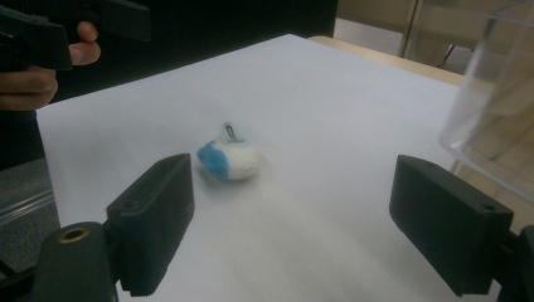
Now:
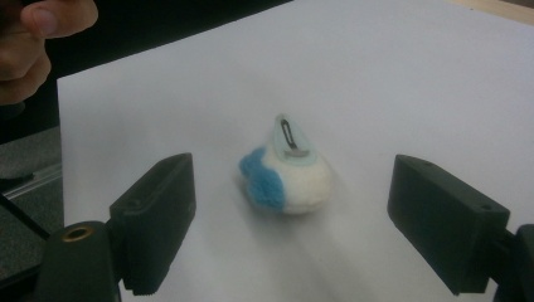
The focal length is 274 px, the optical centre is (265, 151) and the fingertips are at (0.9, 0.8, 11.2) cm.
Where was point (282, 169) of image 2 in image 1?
[225, 149]
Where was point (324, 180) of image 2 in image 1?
[254, 155]
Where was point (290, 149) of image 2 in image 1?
[231, 139]
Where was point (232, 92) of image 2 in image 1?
[189, 112]
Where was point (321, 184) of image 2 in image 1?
[252, 157]
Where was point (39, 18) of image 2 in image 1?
[74, 52]
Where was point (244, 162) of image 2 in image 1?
[201, 151]
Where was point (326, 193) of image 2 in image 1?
[256, 163]
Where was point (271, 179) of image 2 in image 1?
[218, 155]
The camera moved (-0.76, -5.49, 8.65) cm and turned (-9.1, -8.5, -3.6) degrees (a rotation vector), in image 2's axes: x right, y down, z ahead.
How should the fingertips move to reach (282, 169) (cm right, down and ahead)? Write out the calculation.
Same point in image 1: (225, 149)
Lens distortion: small
Without the rotation = (225, 149) rotated by (9.1, 8.5, 3.6) degrees = (267, 104)
Shift in y = 104 - 169 = -65 px
Pixels from centre = 104 - 151 = -47 px
Depth = (focal length * move down - pixels from centre * move ahead) / shift = (274 * (-5.49) - (-47) * 8.65) / (-65) = (-1504.26 - (-406.55)) / (-65) = -1097.71 / (-65) = 16.9 cm
Right of the camera = (x - centre x) * depth / focal length = (282 - 265) * 16.9 / 274 = 1.0 cm
Down from the camera = (y - centre y) * depth / focal length = (169 - 151) * 16.9 / 274 = 1.1 cm
From the fingertips = (right, down, depth) - fingertips = (1.0, 1.1, 16.9) - (0.9, 0.8, 11.2) = (0.1, 0.3, 5.7) cm
Between the fingers? no
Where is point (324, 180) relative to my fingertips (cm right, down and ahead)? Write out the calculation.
Same point in image 1: (254, 155)
Lens distortion: small
Without the rotation = (254, 155) rotated by (9.1, 8.5, 3.6) degrees = (296, 112)
Shift in y = 112 - 180 = -68 px
Pixels from centre = 112 - 151 = -39 px
Depth = (focal length * move down - pixels from centre * move ahead) / shift = (274 * (-5.49) - (-39) * 8.65) / (-68) = (-1504.26 - (-337.35)) / (-68) = -1166.91 / (-68) = 17.2 cm
Right of the camera = (x - centre x) * depth / focal length = (324 - 265) * 17.2 / 274 = 3.7 cm
Down from the camera = (y - centre y) * depth / focal length = (180 - 151) * 17.2 / 274 = 1.8 cm
From the fingertips = (right, down, depth) - fingertips = (3.7, 1.8, 17.2) - (0.9, 0.8, 11.2) = (2.8, 1.0, 6.0) cm
Between the fingers? no
